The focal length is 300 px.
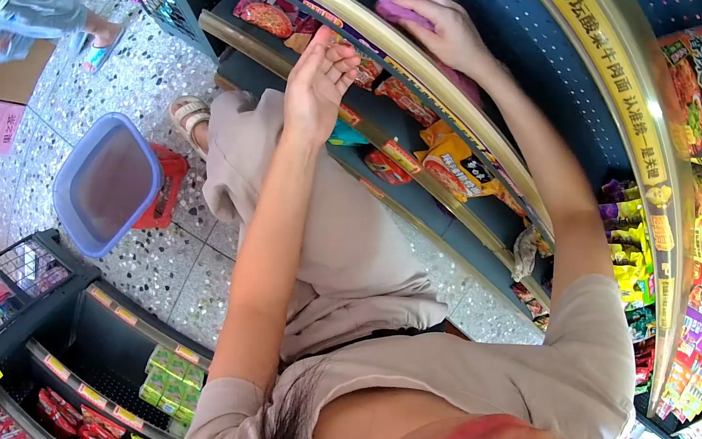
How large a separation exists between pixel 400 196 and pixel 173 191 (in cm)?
73.5

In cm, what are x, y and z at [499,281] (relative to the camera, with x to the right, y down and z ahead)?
(61.5, 25.1, 109.0)

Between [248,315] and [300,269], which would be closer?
[248,315]

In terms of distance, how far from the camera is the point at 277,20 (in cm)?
45.3

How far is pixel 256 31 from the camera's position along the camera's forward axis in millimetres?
476

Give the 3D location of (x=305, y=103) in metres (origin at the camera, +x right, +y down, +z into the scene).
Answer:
(-0.048, -0.125, 0.296)

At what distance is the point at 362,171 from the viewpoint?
86.8cm

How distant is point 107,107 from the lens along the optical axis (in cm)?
78.6

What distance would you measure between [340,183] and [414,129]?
0.942 feet

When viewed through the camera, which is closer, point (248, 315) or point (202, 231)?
point (248, 315)

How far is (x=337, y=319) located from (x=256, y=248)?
0.169 meters

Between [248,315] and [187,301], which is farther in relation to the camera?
[187,301]

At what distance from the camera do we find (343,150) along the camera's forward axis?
82.7 cm

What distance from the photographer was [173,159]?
0.835 m

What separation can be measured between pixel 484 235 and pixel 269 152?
22.28 inches

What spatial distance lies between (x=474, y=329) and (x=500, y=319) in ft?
0.609

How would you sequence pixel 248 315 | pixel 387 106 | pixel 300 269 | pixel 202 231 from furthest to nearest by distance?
pixel 202 231, pixel 387 106, pixel 300 269, pixel 248 315

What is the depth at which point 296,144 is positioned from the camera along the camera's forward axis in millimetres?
319

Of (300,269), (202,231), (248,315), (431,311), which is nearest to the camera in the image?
(248,315)

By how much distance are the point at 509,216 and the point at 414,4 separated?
56.8 cm

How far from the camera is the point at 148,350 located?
0.793 m

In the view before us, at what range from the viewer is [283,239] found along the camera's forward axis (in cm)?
34.0

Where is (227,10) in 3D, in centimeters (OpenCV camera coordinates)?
(-24.8, -43.4, 45.1)
